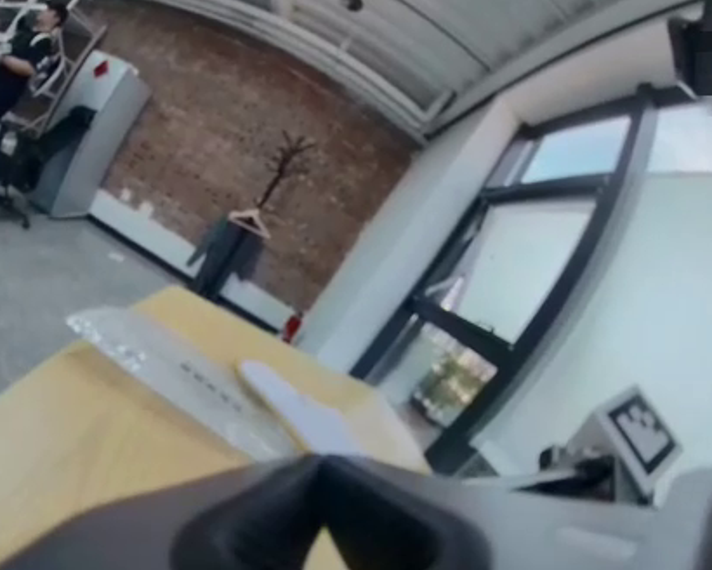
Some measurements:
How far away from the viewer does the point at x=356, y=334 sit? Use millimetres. Around 1600 mm.
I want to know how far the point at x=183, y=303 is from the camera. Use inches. Around 17.6 in.
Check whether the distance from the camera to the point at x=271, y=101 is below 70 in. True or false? False.
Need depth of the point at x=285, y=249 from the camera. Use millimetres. Around 2480 mm.
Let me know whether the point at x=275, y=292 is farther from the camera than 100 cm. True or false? True.
